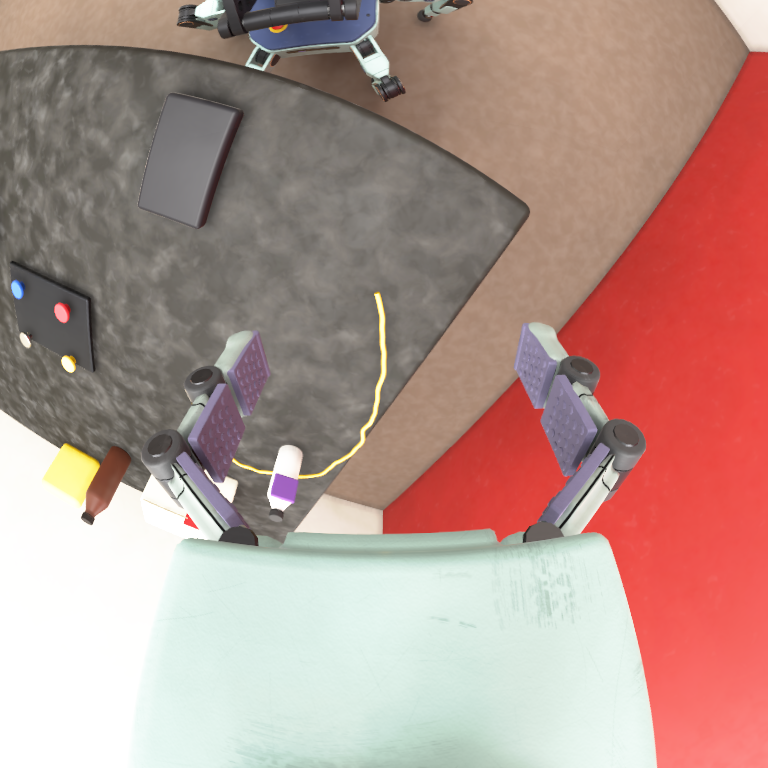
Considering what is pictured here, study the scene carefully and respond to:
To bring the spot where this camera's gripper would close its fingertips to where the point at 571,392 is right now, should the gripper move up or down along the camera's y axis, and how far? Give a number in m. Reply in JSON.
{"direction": "down", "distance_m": 0.018}

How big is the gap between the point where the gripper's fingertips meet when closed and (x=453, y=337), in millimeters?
1286

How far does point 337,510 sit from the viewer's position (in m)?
2.09

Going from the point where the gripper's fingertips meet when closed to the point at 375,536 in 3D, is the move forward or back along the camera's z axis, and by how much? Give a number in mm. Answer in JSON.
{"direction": "back", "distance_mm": 83}

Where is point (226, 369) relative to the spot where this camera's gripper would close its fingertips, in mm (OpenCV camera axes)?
(-58, 10, -27)

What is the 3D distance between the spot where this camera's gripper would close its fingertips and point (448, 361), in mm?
1350

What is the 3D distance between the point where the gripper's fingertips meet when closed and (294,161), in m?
0.38

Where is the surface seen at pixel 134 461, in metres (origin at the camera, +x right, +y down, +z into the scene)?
(-0.731, 0.227, 0.810)

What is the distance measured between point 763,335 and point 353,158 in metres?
1.04

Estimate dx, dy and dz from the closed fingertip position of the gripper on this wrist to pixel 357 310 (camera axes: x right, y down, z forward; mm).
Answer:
(-43, -97, 379)

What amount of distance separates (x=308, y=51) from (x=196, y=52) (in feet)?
1.74

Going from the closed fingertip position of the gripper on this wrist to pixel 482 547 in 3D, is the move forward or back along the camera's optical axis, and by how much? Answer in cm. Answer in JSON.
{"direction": "back", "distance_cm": 8.9}

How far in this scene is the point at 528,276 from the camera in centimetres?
119.5

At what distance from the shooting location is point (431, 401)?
1607mm

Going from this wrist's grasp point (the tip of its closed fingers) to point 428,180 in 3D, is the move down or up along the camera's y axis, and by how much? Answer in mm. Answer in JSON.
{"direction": "up", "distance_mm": 248}

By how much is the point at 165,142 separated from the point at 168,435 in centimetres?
46.5

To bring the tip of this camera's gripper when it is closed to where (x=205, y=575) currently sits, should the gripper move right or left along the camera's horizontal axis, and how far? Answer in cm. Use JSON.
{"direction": "left", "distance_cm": 3.1}

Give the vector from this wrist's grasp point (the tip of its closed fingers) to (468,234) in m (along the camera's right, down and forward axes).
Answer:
(0.114, -0.192, 0.298)

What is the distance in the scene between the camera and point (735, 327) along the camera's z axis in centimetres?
58.7

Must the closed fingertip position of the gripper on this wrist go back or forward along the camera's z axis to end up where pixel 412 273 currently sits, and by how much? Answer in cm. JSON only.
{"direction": "forward", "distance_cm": 33.9}
